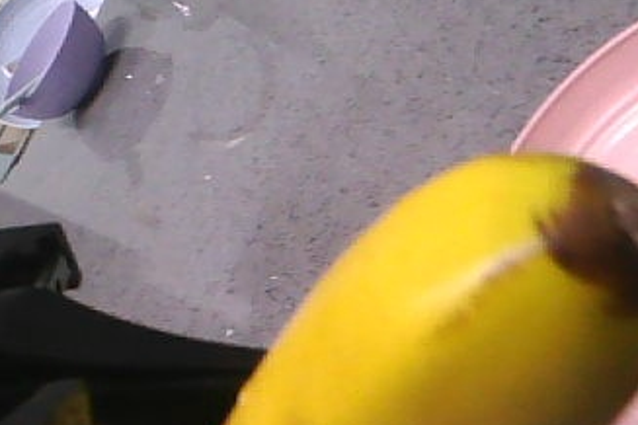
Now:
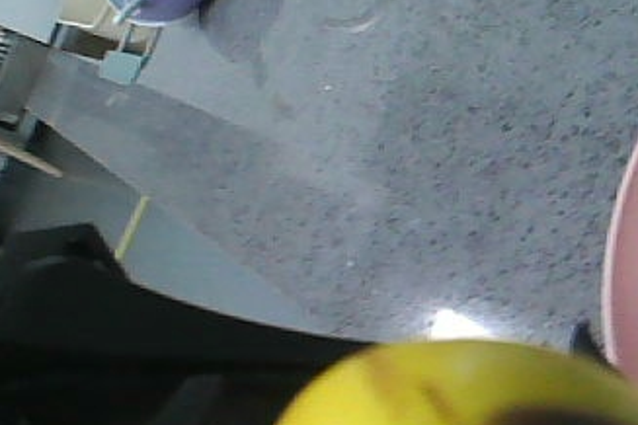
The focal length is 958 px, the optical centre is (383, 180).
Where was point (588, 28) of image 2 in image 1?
[442, 121]
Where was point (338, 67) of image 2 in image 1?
[218, 159]
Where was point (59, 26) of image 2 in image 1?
out of view
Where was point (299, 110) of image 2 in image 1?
[179, 199]
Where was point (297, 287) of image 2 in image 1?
hidden
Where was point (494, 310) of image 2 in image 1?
hidden
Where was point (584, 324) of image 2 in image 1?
hidden
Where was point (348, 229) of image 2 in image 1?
[226, 302]
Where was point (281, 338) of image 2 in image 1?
moved
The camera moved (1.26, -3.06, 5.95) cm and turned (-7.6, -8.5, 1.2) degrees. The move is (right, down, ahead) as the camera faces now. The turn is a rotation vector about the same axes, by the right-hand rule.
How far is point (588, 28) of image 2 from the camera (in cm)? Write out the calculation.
Same point in image 1: (442, 121)
Lens distortion: small
Without the rotation = (442, 121) rotated by (7.6, 8.5, -1.2) degrees = (587, -14)
Parallax in y = -14 - 28 = -42 px
Pixels from centre = -14 - 180 = -194 px
Depth = (focal length * move down - pixels from centre * move ahead) / parallax = (958 * (-3.06) - (-194) * 5.95) / (-42) = (-2931.48 - (-1154.3)) / (-42) = -1777.18 / (-42) = 42.3 cm
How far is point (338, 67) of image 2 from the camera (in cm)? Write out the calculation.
Same point in image 1: (218, 159)
Lens distortion: small
Without the rotation = (218, 159) rotated by (7.6, 8.5, -1.2) degrees = (359, 34)
Parallax in y = 34 - 67 = -33 px
Pixels from centre = 34 - 180 = -146 px
Depth = (focal length * move down - pixels from centre * move ahead) / parallax = (958 * (-3.06) - (-146) * 5.95) / (-33) = (-2931.48 - (-868.7)) / (-33) = -2062.78 / (-33) = 62.5 cm
